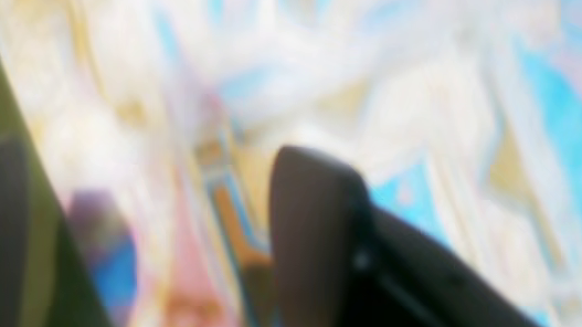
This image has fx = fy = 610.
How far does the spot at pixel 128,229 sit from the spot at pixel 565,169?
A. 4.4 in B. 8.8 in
A. 4.4 in
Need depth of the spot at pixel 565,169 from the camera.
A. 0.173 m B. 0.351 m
A. 0.173 m
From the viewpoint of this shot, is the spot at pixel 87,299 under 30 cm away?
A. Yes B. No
A. Yes
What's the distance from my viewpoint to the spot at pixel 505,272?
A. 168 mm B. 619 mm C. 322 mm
A. 168 mm
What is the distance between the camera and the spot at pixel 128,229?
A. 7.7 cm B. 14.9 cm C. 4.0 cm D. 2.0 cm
B. 14.9 cm
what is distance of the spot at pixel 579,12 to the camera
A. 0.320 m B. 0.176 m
B. 0.176 m
